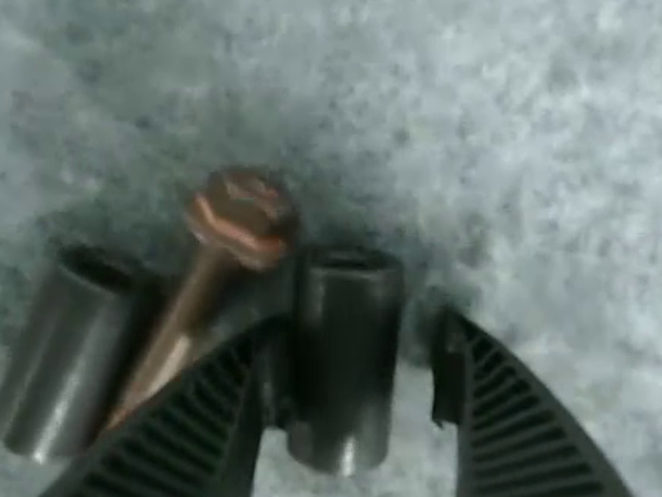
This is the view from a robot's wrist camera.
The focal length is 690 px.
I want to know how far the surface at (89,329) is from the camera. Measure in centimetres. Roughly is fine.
11 centimetres or so.

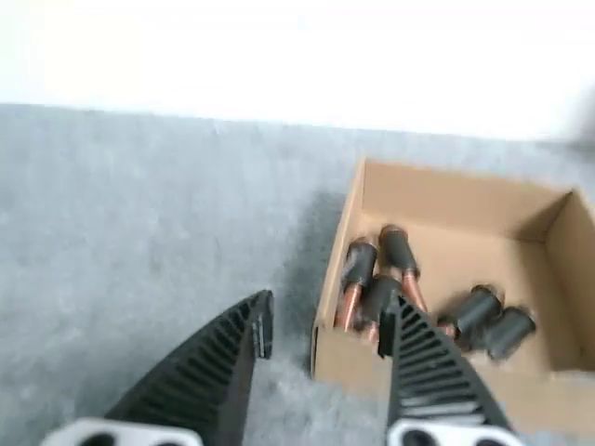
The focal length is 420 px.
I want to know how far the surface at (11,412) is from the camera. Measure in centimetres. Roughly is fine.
19 centimetres or so.

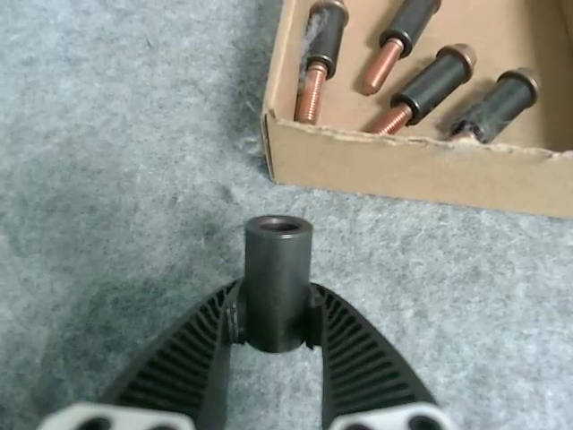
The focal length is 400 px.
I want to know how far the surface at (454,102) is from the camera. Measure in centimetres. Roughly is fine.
20 centimetres or so.

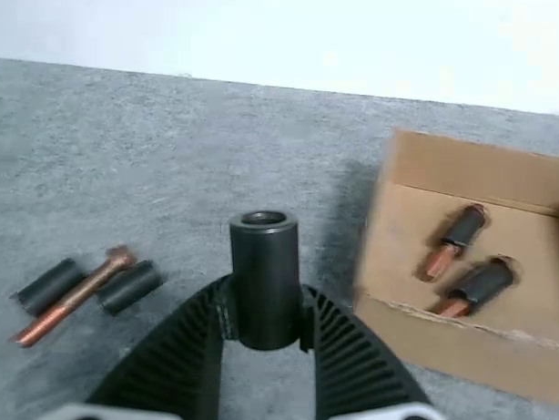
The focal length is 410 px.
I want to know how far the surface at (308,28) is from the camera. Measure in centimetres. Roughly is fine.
40 centimetres or so.

